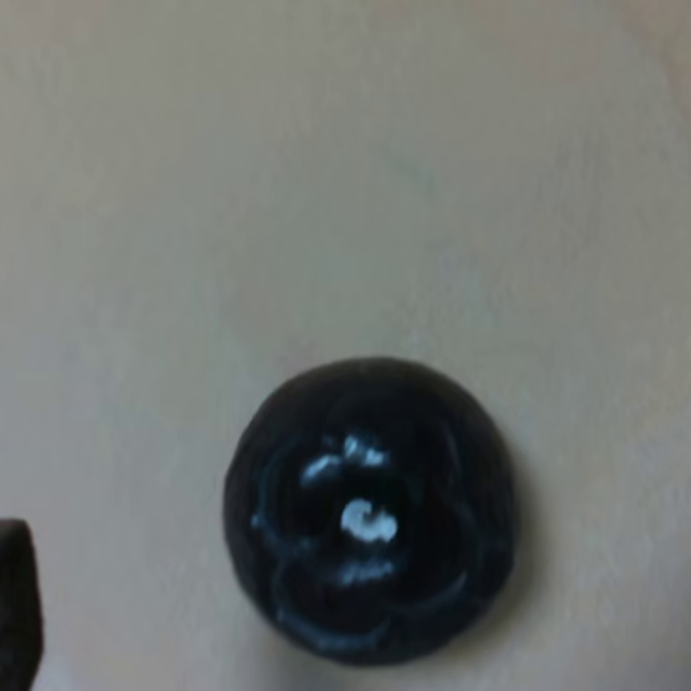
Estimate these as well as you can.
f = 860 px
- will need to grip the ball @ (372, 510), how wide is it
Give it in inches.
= 2.1
